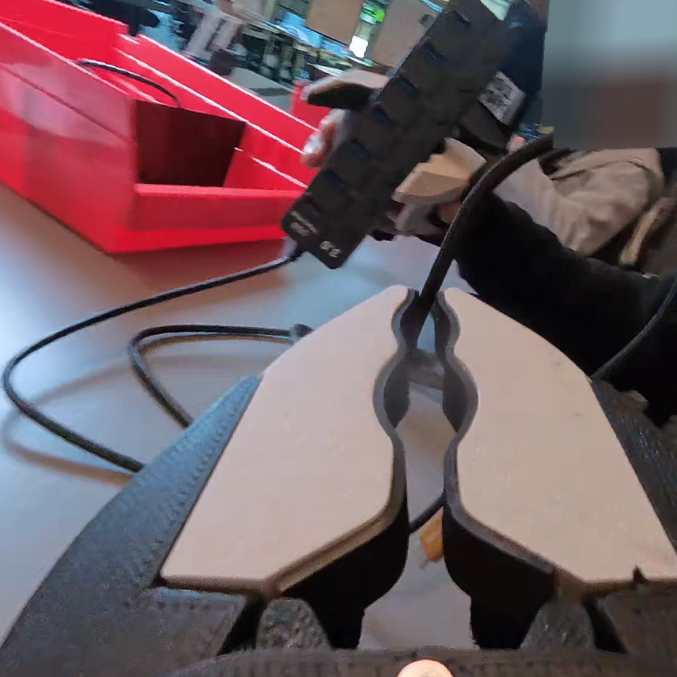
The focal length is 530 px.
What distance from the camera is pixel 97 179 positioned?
1.160 ft

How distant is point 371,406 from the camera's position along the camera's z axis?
0.09 m

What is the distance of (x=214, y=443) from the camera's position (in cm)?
8.7

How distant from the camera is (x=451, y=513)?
2.79 inches

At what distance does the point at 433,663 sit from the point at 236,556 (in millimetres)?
28

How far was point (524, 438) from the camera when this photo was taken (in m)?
0.08

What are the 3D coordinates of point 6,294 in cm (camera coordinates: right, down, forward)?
(-16.3, -2.2, 30.5)

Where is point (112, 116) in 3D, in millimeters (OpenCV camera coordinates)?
(-123, -126, 329)

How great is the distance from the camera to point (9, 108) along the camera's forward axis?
38.0cm

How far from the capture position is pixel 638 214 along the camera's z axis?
3.168 ft

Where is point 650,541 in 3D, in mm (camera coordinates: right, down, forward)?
(40, 26, 63)

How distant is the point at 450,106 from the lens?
0.964 ft

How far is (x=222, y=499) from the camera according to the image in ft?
0.25
